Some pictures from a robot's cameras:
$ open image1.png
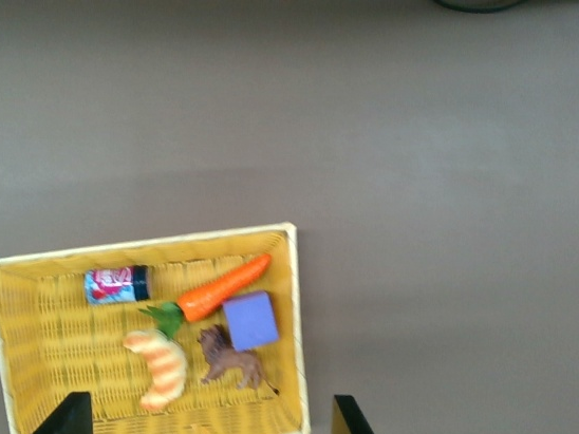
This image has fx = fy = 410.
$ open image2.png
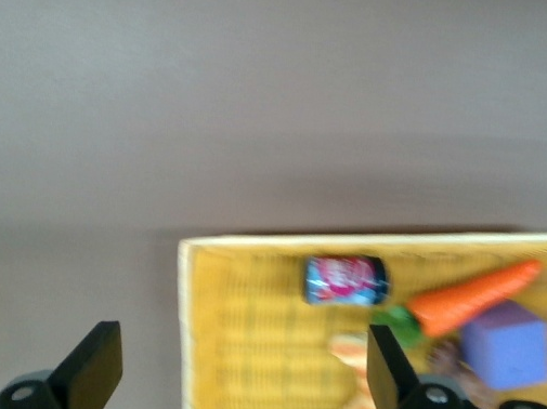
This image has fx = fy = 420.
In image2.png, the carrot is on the right.
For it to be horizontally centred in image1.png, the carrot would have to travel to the right.
